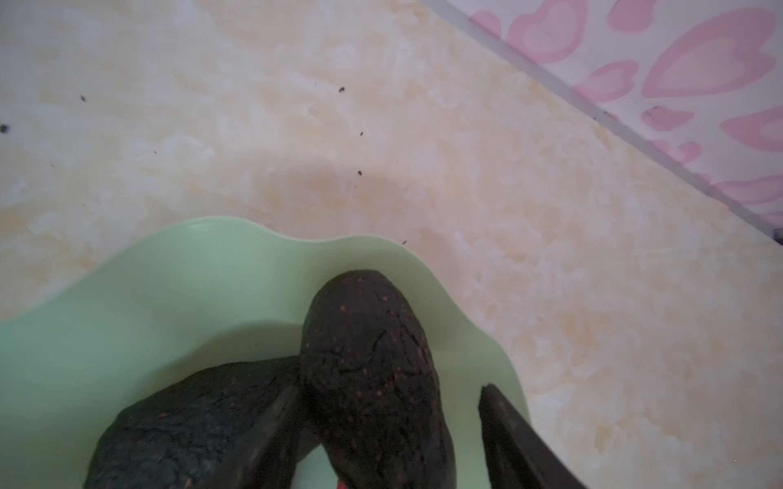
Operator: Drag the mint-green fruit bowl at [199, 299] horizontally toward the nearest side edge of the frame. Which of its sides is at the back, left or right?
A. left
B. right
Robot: B
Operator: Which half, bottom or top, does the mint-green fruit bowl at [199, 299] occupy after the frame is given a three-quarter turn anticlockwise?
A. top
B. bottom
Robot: A
